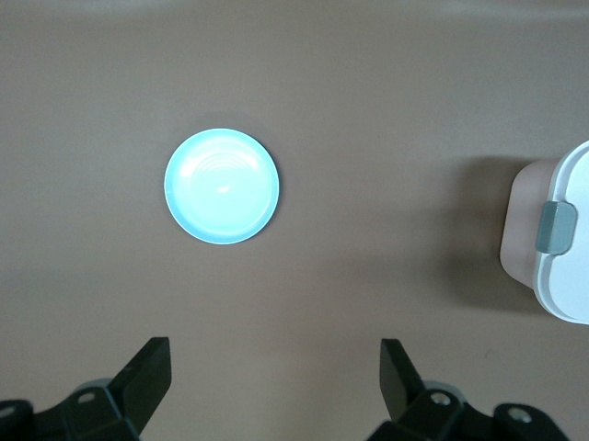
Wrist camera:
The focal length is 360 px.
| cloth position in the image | No cloth visible |
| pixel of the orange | Orange not visible |
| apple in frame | 0 |
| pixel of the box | 561,249 |
